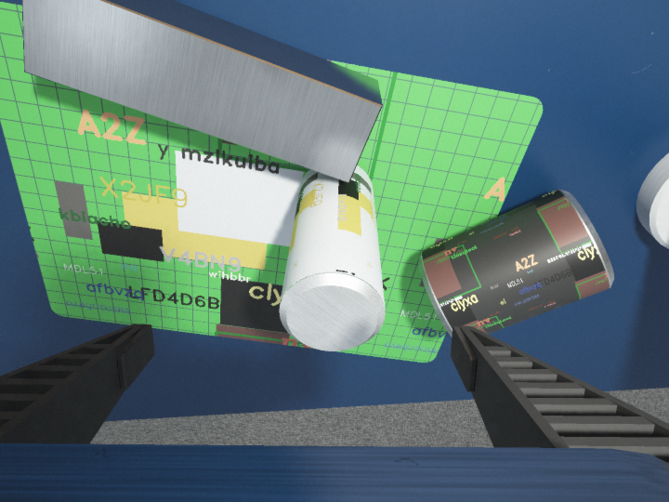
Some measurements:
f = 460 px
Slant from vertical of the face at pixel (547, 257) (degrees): 52 degrees
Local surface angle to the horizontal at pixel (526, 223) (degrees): 79 degrees
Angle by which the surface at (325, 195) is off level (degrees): 90 degrees
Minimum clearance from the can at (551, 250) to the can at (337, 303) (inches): 1.8 in
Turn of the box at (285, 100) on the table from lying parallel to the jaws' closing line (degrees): 20 degrees
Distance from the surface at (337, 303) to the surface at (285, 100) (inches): 4.4 in
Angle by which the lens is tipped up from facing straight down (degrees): 36 degrees
